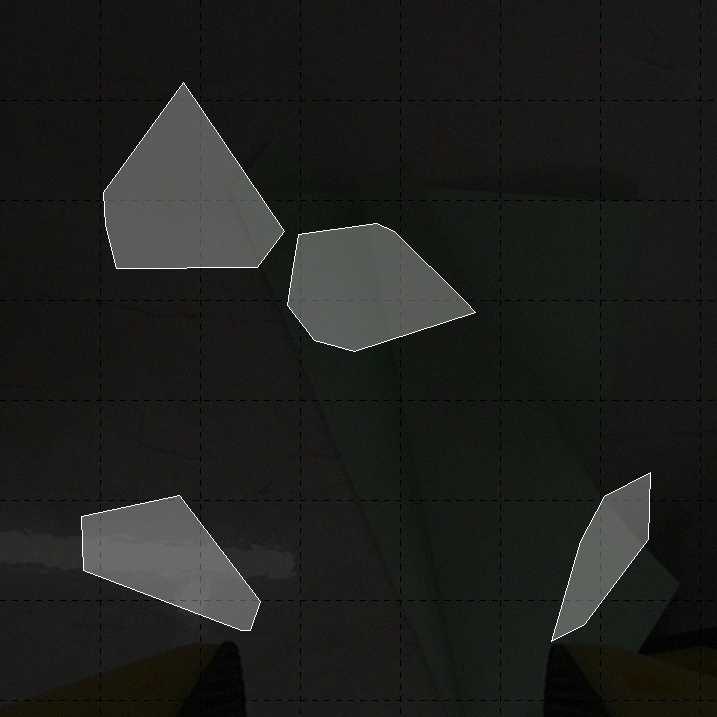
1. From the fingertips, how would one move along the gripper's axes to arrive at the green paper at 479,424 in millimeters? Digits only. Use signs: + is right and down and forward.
+16, -4, +56
